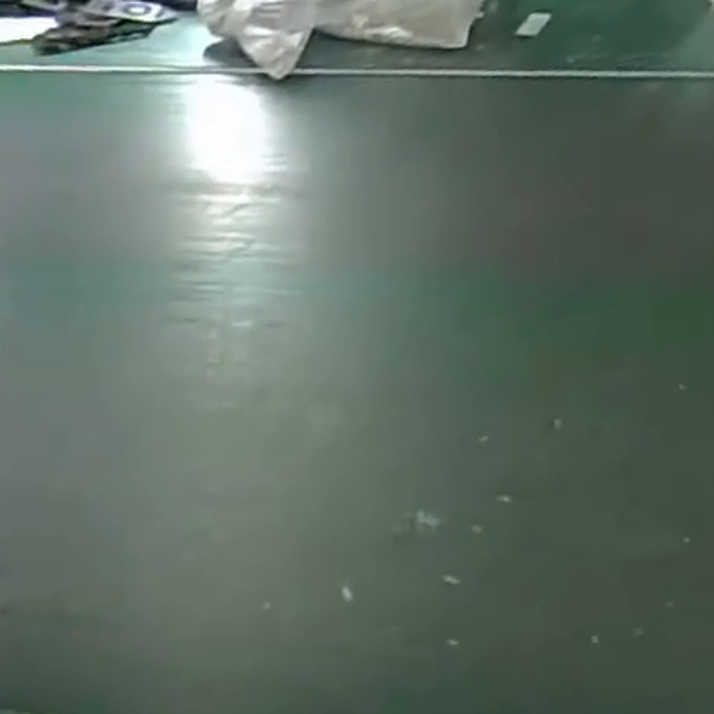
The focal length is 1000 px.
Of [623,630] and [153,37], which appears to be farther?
[623,630]

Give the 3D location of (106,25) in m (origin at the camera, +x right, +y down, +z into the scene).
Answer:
(-0.312, -0.413, 1.213)

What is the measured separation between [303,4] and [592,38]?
32.5cm

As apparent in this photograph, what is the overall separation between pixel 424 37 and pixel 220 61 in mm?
243

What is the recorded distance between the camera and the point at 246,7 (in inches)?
43.64

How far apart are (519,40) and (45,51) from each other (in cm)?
57.1

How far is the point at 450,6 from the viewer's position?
1.097 metres

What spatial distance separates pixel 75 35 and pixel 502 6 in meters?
0.531

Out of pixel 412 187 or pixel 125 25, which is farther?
pixel 412 187

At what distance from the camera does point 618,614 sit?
136.9 centimetres

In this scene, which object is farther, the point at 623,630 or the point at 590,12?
the point at 623,630

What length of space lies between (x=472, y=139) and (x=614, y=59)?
204mm

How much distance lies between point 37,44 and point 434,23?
49.0cm

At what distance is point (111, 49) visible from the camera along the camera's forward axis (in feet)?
3.941

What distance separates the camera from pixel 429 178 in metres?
1.323

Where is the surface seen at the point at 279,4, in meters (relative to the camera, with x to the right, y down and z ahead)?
(-0.088, -0.397, 1.106)

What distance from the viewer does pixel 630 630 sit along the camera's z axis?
1349mm

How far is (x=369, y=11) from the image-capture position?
110.0 cm

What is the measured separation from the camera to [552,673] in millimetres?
1381

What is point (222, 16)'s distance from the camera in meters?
1.118

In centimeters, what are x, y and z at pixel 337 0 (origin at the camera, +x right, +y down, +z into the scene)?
(-2.1, -39.6, 109.5)
